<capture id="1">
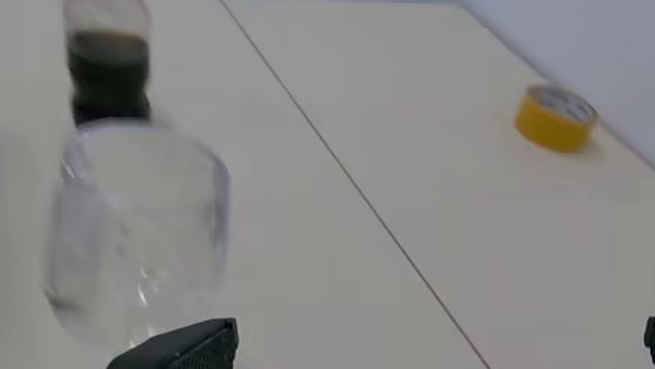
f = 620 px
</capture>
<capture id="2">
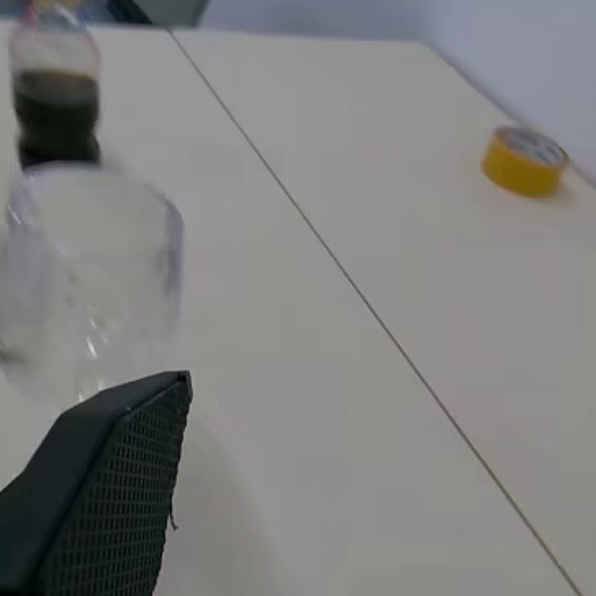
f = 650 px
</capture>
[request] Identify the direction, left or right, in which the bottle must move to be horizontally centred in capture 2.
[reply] right
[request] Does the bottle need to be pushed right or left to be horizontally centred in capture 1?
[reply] right
